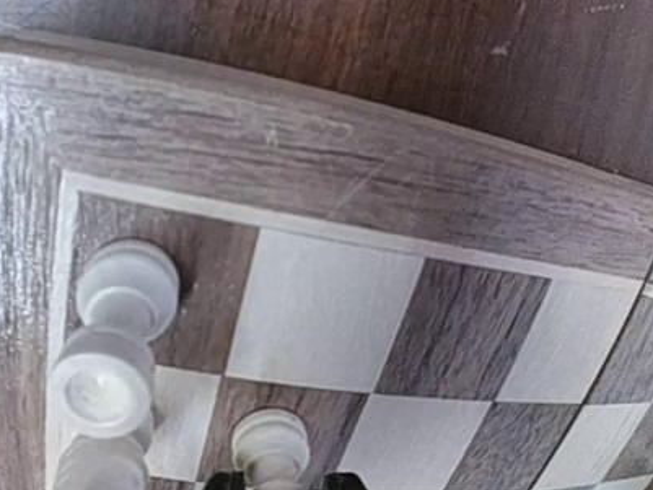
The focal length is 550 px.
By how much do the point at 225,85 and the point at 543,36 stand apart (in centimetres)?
7.4

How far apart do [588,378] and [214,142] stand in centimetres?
10.1

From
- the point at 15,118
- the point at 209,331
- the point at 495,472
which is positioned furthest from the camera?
the point at 495,472

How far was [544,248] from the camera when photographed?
0.335 ft

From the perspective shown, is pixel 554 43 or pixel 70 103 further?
pixel 554 43

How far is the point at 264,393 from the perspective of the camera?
4.05 inches

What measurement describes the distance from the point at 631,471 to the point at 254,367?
0.128 m

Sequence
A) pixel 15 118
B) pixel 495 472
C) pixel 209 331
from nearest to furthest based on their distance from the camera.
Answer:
pixel 15 118 < pixel 209 331 < pixel 495 472

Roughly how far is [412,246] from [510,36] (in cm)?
5.3

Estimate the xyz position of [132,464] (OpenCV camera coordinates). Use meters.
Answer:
(-0.031, 0.037, 0.082)

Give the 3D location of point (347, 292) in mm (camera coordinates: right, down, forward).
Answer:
(4, 8, 97)

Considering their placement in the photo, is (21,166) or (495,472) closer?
(21,166)

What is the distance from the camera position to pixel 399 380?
0.354 feet

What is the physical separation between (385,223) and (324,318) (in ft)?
0.066

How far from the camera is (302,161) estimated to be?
8.6 cm

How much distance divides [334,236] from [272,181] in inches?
0.56

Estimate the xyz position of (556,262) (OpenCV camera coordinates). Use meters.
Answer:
(0.046, 0.004, 0.104)

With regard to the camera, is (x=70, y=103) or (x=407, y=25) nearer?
(x=70, y=103)

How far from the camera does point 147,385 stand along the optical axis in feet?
0.203

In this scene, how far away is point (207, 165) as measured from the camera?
3.27 inches

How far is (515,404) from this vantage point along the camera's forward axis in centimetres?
11.8

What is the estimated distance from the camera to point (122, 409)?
6.2 centimetres

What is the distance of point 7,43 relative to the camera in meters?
0.070
